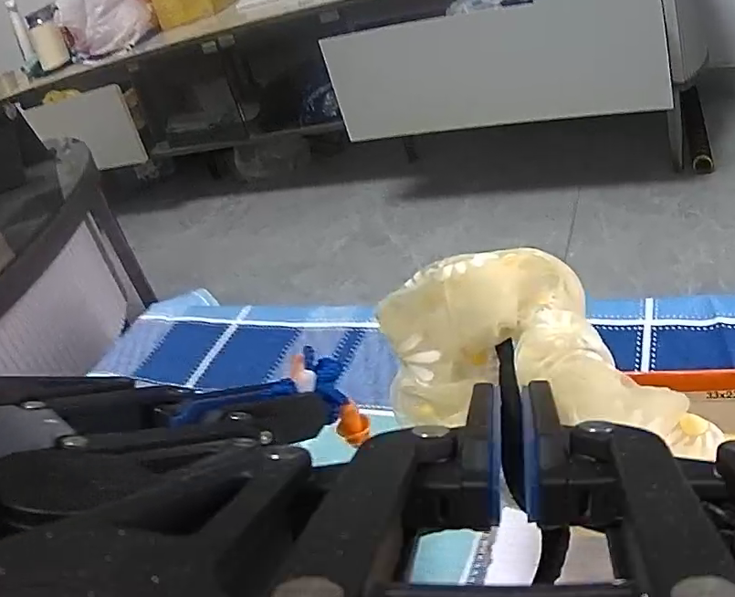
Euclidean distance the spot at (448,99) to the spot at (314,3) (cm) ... 35.4
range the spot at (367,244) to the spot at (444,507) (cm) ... 122.7
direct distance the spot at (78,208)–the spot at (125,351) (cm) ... 28.5
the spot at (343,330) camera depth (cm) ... 44.4
